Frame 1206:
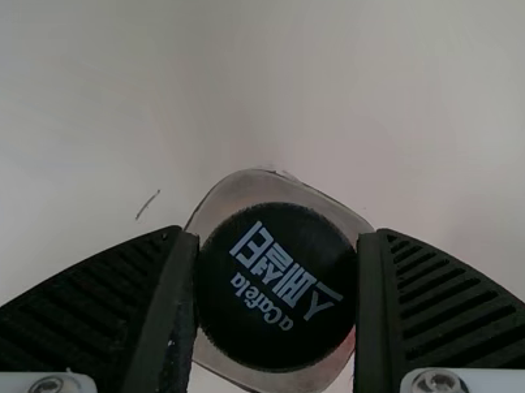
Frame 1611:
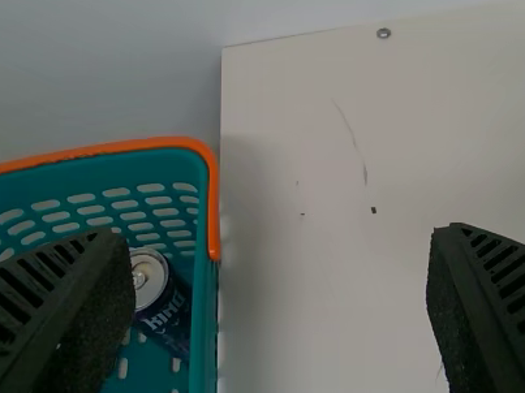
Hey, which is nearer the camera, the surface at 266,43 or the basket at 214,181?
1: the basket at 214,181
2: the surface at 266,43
1
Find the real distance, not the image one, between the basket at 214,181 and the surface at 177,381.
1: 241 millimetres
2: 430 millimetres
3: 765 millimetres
1
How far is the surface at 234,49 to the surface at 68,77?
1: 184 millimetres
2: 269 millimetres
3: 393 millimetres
1
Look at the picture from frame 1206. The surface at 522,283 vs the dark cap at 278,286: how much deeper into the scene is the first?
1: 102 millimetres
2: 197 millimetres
2
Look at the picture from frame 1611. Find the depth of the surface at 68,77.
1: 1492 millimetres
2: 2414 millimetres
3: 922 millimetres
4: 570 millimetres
4
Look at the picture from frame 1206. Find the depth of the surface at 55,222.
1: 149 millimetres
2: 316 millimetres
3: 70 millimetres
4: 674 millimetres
2
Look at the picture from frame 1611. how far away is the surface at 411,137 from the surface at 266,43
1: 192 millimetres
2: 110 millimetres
1
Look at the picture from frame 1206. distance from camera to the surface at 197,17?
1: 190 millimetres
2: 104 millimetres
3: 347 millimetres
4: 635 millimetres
3
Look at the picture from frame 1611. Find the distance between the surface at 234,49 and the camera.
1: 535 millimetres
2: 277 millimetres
1
